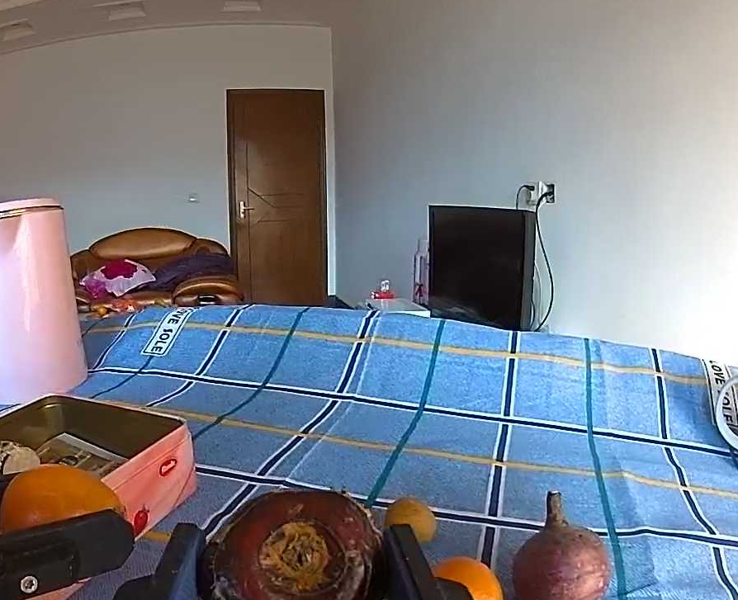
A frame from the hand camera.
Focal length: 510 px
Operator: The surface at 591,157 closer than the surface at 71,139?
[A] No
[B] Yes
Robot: B
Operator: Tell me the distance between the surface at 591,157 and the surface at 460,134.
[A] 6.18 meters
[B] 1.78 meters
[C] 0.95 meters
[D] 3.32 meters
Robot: C
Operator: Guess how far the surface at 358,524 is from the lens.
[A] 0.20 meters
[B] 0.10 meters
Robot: B
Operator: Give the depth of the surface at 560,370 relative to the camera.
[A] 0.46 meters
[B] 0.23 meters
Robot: A
